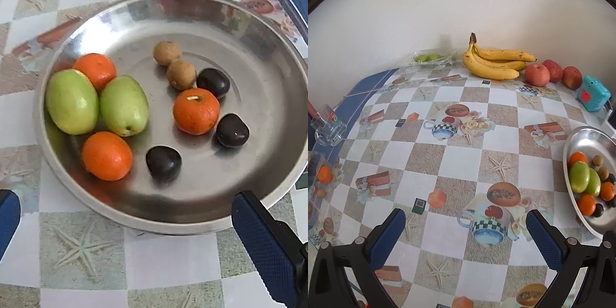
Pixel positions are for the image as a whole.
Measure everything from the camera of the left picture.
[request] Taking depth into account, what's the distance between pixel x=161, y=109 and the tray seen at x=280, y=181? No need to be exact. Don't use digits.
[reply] Five inches
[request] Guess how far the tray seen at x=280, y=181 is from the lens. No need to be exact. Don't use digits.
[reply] Seven inches
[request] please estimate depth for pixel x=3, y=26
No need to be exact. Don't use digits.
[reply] Eleven inches
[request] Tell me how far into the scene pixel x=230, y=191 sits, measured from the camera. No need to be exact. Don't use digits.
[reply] Eight inches
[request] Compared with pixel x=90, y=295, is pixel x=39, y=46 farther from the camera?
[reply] Yep
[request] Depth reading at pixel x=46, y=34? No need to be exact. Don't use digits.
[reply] Eleven inches
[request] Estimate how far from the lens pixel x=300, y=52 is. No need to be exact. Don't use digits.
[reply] Ten inches
